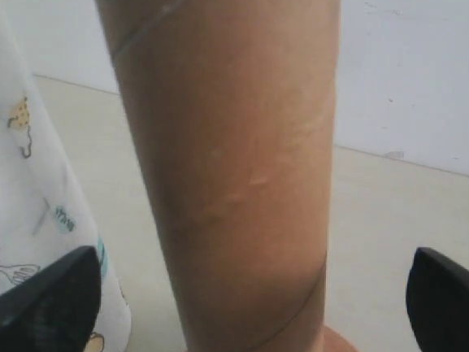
[request] From the camera's perspective, should a hand pushing the printed paper towel roll at (45, 217) sideways toward the gripper start on its left or right side?
[reply] Left.
[request] If this photo were rotated a quarter turn clockwise, which part would the printed paper towel roll at (45, 217) end up in, top or bottom?
[reply] Top.
[request] After a quarter turn clockwise of the image, which of the cardboard tube at (224, 71) or the printed paper towel roll at (45, 217) lies closer to the right edge?
[reply] The cardboard tube.
[request] Were the two exactly the same model, which would appear bigger in this gripper's view, the cardboard tube at (224, 71) or the printed paper towel roll at (45, 217)?
[reply] The cardboard tube.
